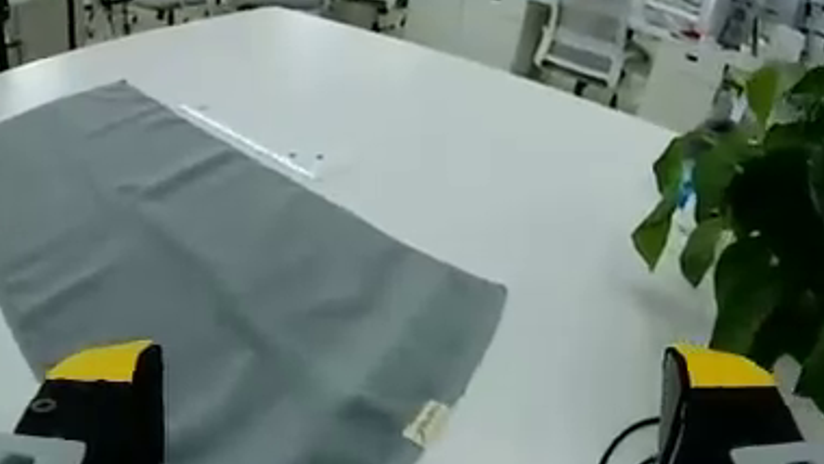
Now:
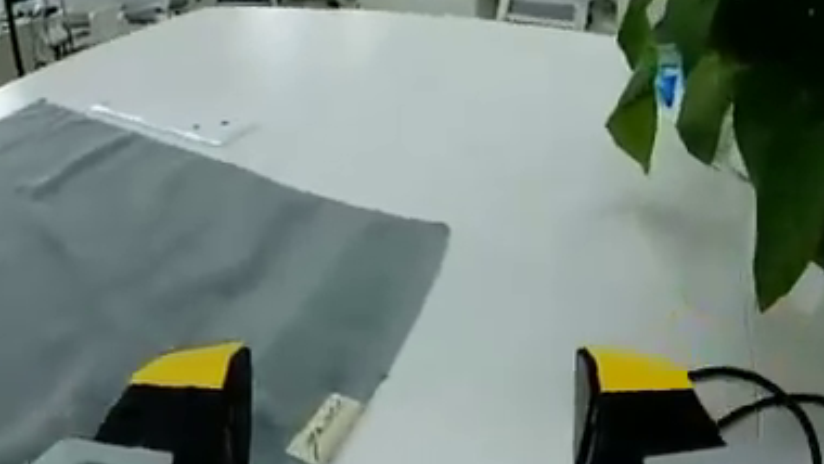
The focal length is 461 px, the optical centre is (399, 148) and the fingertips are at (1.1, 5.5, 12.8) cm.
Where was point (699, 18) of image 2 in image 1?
[718, 181]
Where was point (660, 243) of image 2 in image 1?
[654, 324]
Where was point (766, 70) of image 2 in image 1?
[751, 242]
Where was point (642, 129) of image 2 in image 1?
[657, 242]
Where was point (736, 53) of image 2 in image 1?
[735, 222]
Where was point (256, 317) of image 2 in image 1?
[370, 338]
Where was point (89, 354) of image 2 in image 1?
[238, 356]
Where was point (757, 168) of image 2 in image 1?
[722, 300]
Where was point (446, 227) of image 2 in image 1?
[505, 288]
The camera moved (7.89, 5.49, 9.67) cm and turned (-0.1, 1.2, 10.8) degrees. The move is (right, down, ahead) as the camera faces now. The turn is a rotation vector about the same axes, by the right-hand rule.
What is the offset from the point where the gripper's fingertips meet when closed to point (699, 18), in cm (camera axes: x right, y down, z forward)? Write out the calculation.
Match in image 1: (718, 181)
Lens distortion: too large to triangulate
Estimated depth ≈ 21.9 cm
Right of the camera ≈ 17.4 cm
Down from the camera ≈ -7.5 cm
Offset = (right, down, depth) − fingertips = (17.4, -7.5, 21.9) − (1.1, 5.5, 12.8) = (16.3, -13.0, 9.1) cm
Between the fingers? no
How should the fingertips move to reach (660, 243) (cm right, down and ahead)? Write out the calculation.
Match in image 1: (654, 324)
Lens distortion: too large to triangulate
Estimated depth ≈ 27.6 cm
Right of the camera ≈ 17.9 cm
Down from the camera ≈ 6.6 cm
Offset = (right, down, depth) − fingertips = (17.9, 6.6, 27.6) − (1.1, 5.5, 12.8) = (16.8, 1.1, 14.8) cm
Between the fingers? no
